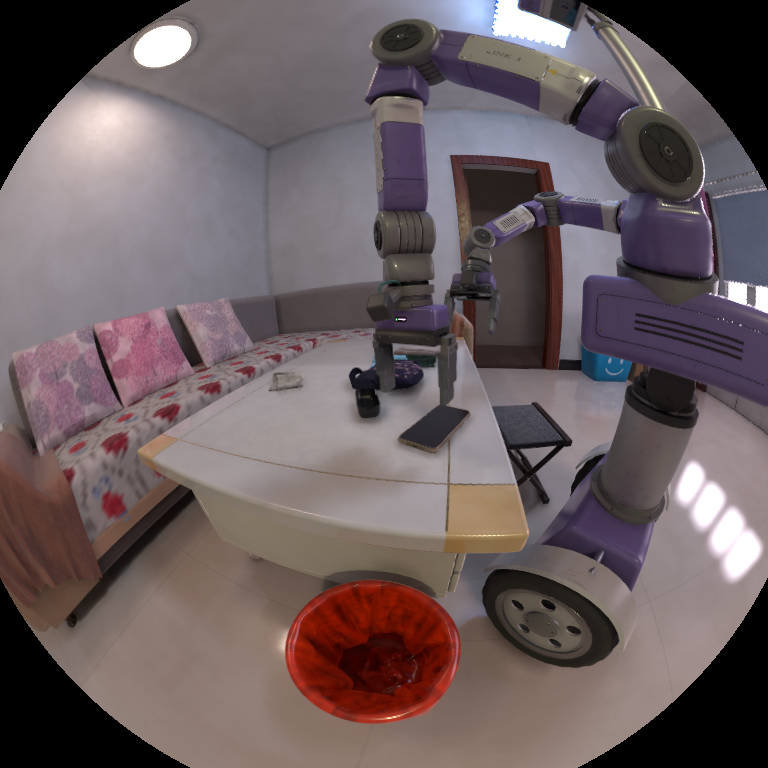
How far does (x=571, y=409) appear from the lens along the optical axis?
1.43 meters

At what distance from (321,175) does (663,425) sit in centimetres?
308.7

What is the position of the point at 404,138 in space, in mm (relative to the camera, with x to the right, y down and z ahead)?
(25, -296, 212)

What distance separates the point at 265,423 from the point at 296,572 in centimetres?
48.2

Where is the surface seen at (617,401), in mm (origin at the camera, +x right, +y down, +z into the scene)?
(1803, 135, 1425)

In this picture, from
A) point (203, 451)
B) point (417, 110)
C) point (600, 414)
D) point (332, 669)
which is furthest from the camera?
point (600, 414)

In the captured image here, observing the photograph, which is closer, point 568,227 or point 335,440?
point 335,440

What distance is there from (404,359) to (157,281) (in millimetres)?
1835

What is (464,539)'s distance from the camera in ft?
0.82

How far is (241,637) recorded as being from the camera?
1.198ft

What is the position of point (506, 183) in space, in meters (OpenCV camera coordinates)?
(1.694, -2.772, 2.544)

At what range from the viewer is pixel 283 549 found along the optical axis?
485 millimetres

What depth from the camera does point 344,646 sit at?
35.1 centimetres

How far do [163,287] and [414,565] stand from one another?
2154 millimetres

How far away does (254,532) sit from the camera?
49.1cm

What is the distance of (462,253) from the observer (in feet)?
6.79

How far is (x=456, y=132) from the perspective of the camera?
161.3 centimetres

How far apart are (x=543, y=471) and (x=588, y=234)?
93.66 inches

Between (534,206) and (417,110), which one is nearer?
(417,110)

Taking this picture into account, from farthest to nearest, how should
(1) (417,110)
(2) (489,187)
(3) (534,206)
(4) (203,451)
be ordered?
(2) (489,187) → (3) (534,206) → (4) (203,451) → (1) (417,110)

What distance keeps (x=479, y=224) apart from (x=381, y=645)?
393.7cm

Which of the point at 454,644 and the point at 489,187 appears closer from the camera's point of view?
the point at 454,644

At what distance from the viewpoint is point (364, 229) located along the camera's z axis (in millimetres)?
2190
